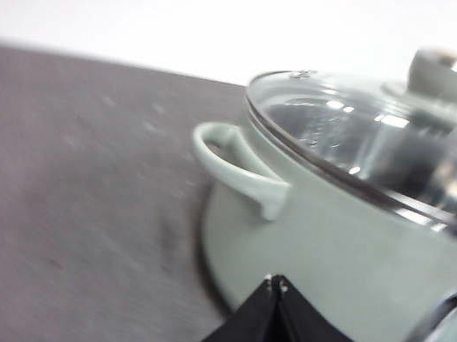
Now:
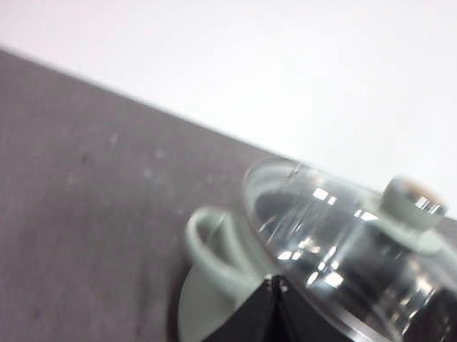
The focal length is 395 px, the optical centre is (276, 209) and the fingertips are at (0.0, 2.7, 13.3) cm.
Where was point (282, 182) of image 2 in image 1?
[290, 93]
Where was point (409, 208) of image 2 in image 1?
[443, 74]
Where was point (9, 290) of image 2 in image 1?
[21, 246]
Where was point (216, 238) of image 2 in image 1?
[230, 151]
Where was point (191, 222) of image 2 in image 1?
[196, 132]
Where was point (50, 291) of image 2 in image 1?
[66, 242]
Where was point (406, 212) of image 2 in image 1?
[441, 81]
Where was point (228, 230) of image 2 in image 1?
[241, 139]
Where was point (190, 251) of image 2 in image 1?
[202, 159]
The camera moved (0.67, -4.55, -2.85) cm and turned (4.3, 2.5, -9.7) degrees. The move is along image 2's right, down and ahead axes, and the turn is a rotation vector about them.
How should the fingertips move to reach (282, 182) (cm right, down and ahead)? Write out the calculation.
Match in image 1: (290, 93)
Lens distortion: small
With the camera's turn undone = (290, 93) rotated by (-4.3, -2.5, 9.7) degrees = (289, 127)
Shift in y = 127 - 182 = -55 px
Pixels from centre = 127 - 209 = -82 px
Depth = (focal length · move down - pixels from centre · move ahead) / shift = (395 · (-4.55) - (-82) · (-2.85)) / (-55) = (-1797.25 - 233.7) / (-55) = -2030.95 / (-55) = 36.9 cm
Right of the camera = (x - centre x) · depth / focal length = (282 - 276) · 36.9 / 395 = 0.6 cm
Down from the camera = (y - centre y) · depth / focal length = (182 - 209) · 36.9 / 395 = -2.5 cm
From the fingertips = (right, down, depth) - fingertips = (0.6, -2.5, 36.9) - (0.0, 2.7, 13.3) = (0.6, -5.2, 23.6) cm
Between the fingers? no
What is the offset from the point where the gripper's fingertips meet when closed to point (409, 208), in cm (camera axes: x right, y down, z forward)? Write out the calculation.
Match in image 1: (443, 74)
Lens distortion: small
With the camera's turn undone = (443, 74) rotated by (-4.3, -2.5, 9.7) degrees = (437, 136)
Shift in y = 136 - 208 = -72 px
Pixels from centre = 136 - 209 = -73 px
Depth = (focal length · move down - pixels from centre · move ahead) / shift = (395 · (-4.55) - (-73) · (-2.85)) / (-72) = (-1797.25 - 208.05) / (-72) = -2005.3 / (-72) = 27.9 cm
Right of the camera = (x - centre x) · depth / focal length = (409 - 276) · 27.9 / 395 = 9.4 cm
Down from the camera = (y - centre y) · depth / focal length = (208 - 209) · 27.9 / 395 = -0.1 cm
From the fingertips = (right, down, depth) - fingertips = (9.4, -0.1, 27.9) - (0.0, 2.7, 13.3) = (9.4, -2.8, 14.6) cm
Between the fingers? no
